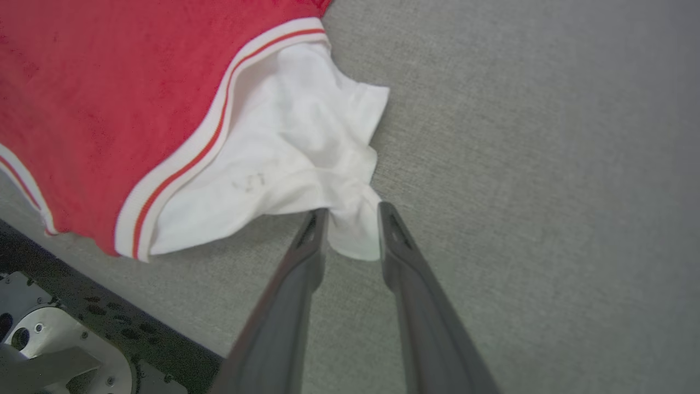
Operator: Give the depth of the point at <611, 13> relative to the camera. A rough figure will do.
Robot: 8 inches, roughly.
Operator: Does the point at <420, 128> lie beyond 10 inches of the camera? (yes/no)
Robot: No.
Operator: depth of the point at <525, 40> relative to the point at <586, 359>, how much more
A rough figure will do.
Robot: 2 inches behind.
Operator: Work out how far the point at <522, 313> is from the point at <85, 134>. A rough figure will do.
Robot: Best guess: 10 inches.
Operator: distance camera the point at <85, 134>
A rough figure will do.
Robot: Its depth is about 6 inches.
